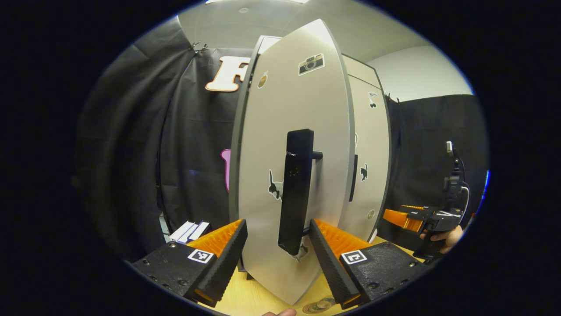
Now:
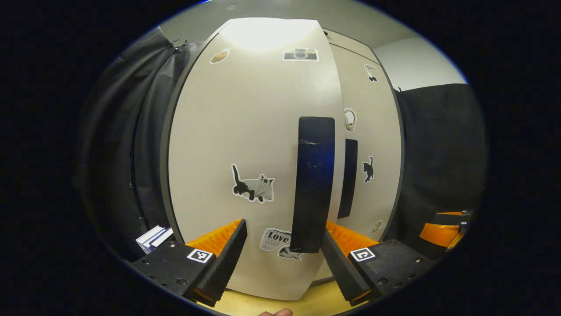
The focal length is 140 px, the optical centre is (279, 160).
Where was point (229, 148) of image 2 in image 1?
hidden
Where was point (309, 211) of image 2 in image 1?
moved
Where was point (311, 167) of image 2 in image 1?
moved
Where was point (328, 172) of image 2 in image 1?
moved
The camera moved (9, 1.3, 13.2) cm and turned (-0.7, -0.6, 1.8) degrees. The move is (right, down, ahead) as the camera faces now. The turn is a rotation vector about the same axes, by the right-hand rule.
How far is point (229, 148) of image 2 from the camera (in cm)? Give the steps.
Same point in image 1: hidden, so can't triangulate
Estimated depth ≈ 15.2 cm
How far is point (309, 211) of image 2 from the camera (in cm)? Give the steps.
Same point in image 1: it moved, so can't triangulate
Estimated depth ≈ 11.2 cm
